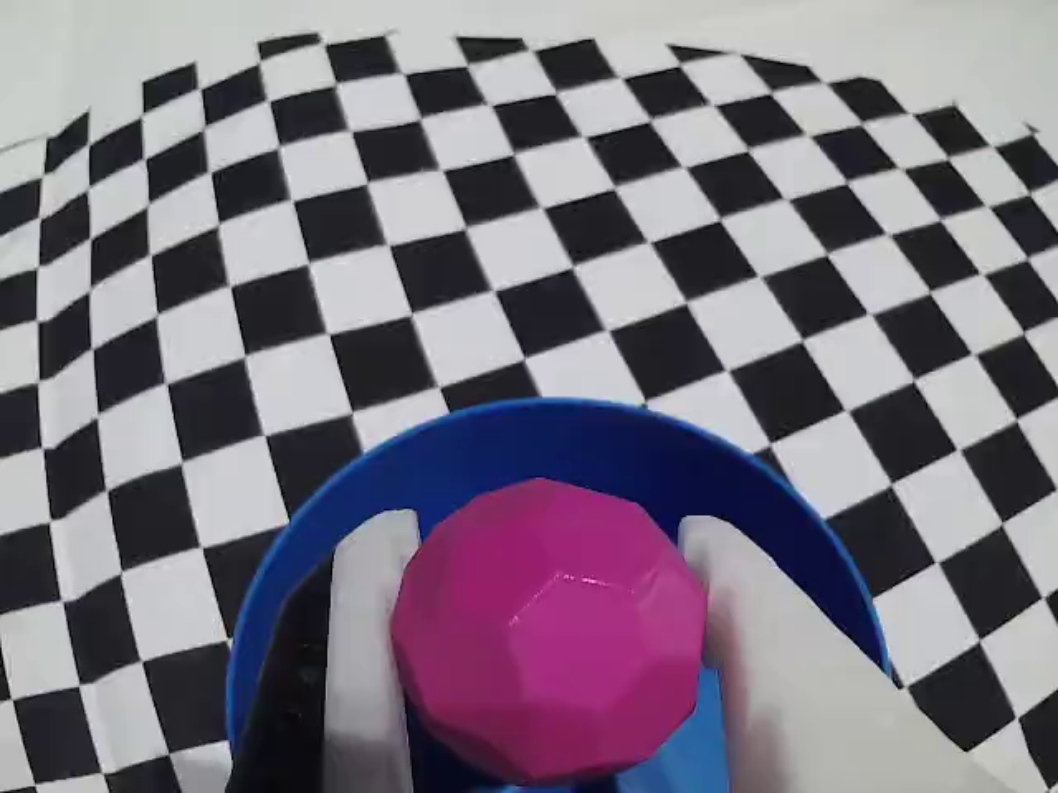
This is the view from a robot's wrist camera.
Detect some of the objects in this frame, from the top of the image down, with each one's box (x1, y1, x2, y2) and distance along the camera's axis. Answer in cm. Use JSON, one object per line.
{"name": "black and white checkered cloth", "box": [0, 36, 1058, 793], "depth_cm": 20.1}
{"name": "blue bowl", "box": [226, 400, 889, 748], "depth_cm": 15.6}

